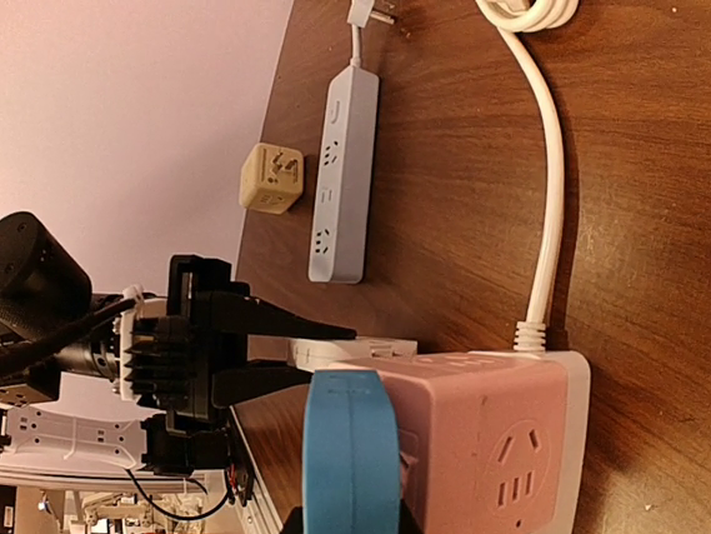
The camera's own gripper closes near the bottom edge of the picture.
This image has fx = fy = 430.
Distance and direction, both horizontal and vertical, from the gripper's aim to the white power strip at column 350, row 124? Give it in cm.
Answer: 0 right; 9 up
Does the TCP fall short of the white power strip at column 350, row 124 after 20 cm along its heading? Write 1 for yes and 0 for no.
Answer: 1
